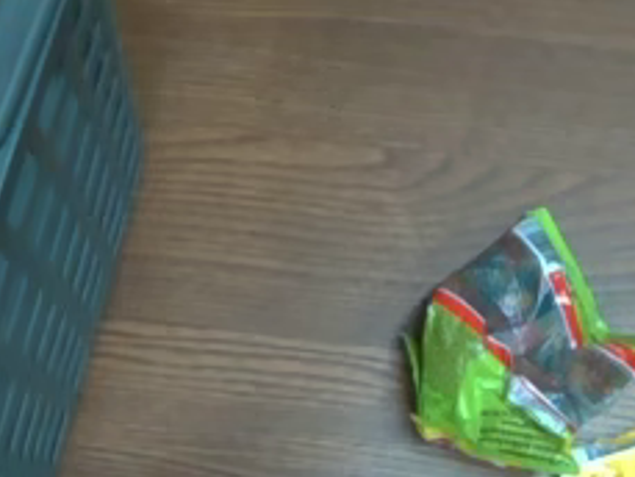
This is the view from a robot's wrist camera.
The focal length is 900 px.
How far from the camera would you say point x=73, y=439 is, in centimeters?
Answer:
About 50.7 cm.
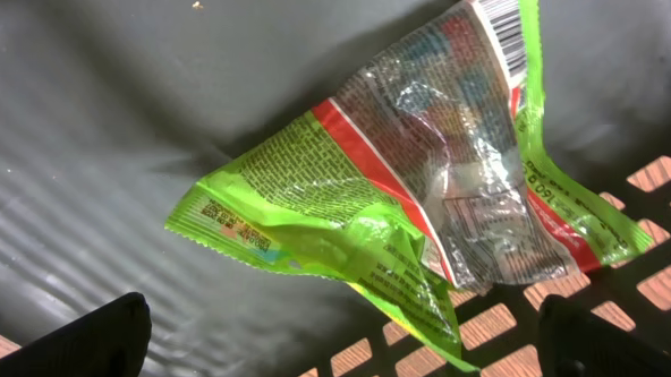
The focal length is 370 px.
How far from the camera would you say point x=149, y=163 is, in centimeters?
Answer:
About 17.2 cm.
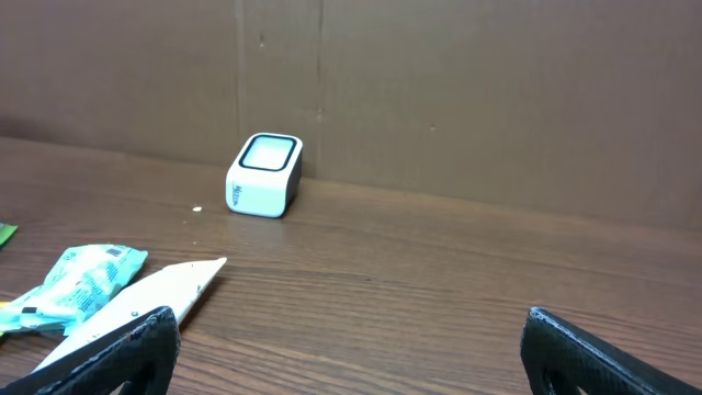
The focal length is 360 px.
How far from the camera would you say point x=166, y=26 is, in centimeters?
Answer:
About 60.8 cm.
